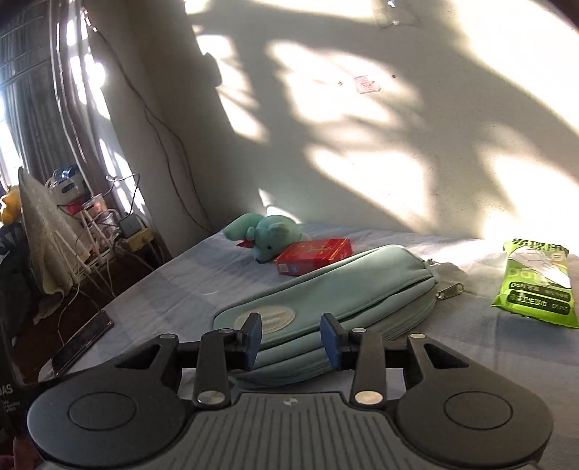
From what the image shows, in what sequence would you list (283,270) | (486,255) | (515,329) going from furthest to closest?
(283,270)
(486,255)
(515,329)

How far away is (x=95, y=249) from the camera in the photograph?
25.61 inches

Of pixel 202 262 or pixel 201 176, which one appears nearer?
pixel 202 262

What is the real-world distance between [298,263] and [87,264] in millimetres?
650

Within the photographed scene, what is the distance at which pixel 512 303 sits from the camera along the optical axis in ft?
0.547

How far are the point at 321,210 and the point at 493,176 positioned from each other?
0.945 feet

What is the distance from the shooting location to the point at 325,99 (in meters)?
0.331

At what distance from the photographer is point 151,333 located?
32.0 centimetres

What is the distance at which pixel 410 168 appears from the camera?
31.5 cm

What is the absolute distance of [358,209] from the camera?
0.410m

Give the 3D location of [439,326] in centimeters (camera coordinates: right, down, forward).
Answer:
(12.5, 6.2, 20.0)

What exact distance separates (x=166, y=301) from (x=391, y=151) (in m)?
0.400

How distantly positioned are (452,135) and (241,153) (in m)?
0.389

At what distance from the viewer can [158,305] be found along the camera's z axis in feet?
1.278

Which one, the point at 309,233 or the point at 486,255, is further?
the point at 309,233

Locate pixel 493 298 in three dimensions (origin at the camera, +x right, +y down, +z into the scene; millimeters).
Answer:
(187, 42, 199)

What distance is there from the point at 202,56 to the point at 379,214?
457 millimetres

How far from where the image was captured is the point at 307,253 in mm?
337

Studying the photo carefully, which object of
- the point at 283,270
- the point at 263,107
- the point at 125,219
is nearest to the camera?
the point at 283,270

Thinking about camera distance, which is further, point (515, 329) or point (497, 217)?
point (497, 217)

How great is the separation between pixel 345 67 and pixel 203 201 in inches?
21.30

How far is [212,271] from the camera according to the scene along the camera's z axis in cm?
43.5

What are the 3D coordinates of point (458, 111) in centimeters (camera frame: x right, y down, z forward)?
(18.7, -16.1, 22.9)
